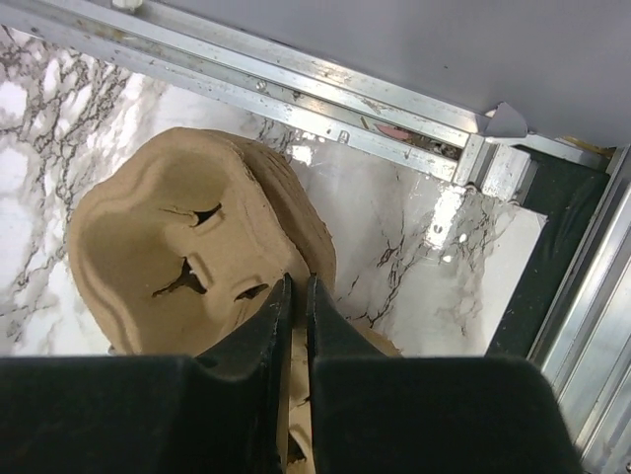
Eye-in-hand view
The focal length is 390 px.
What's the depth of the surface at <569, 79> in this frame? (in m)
0.176m
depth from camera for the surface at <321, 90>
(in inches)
9.9in
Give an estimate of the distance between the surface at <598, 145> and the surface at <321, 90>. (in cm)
18.2cm
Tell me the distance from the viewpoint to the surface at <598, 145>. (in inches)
9.7in
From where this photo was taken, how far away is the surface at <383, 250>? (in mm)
239mm
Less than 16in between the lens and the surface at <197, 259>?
Yes
